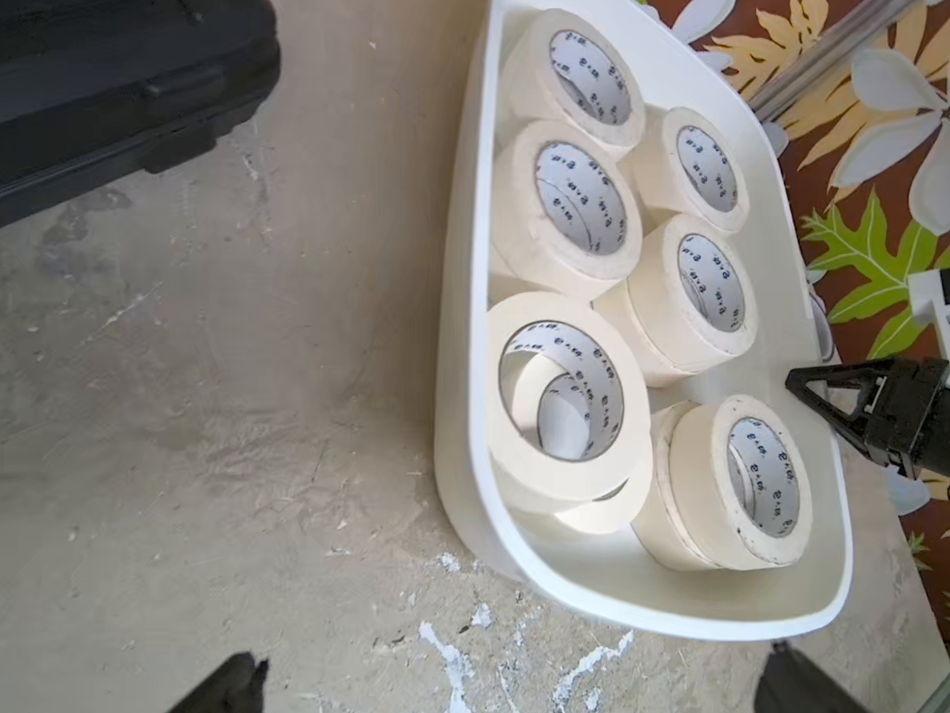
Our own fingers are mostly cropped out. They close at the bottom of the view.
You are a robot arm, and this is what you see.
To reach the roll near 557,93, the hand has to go right.
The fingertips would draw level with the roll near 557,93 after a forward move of 36.0 centimeters.
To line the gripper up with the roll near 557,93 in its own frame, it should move 2.4 centimeters to the right and 8.5 centimeters up.
